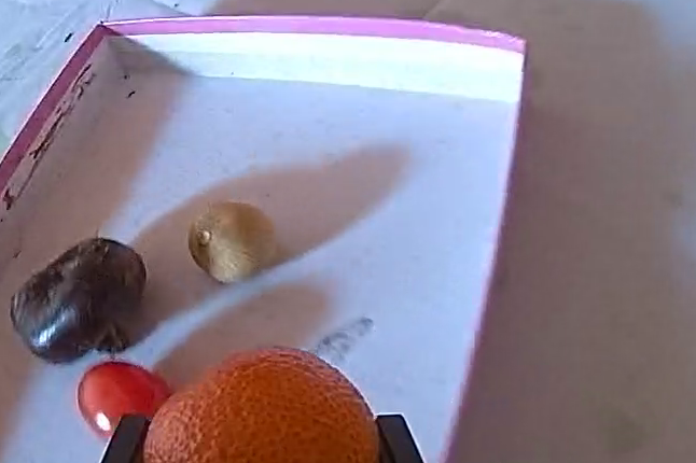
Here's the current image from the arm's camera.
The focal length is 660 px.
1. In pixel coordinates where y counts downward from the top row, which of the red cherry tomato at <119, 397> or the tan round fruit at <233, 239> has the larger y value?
the red cherry tomato
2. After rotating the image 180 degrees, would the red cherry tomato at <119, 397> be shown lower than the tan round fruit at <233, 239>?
no
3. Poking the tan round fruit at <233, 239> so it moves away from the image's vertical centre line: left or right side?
right
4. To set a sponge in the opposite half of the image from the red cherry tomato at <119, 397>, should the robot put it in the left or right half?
right
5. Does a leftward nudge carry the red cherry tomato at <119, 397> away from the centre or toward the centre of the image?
away from the centre
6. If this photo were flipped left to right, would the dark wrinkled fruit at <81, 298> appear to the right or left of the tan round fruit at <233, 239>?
right
